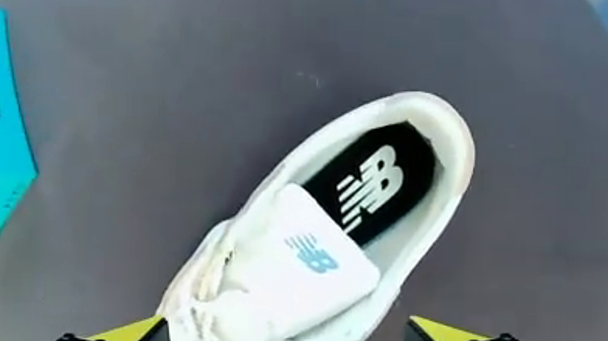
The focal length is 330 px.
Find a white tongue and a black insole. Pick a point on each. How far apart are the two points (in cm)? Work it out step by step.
White tongue: at (300, 272), depth ≈ 15.7 cm
Black insole: at (376, 182), depth ≈ 20.3 cm
Gap across the image ≈ 6.8 cm
Depth gap = 20.3 - 15.7 = 4.6 cm
Straight-line distance = sqrt(gap across the image^2 + depth gap^2) = sqrt(6.8^2 + 4.6^2) = 8.2 cm
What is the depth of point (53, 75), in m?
0.30
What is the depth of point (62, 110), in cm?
29.9
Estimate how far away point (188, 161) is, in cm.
27.1
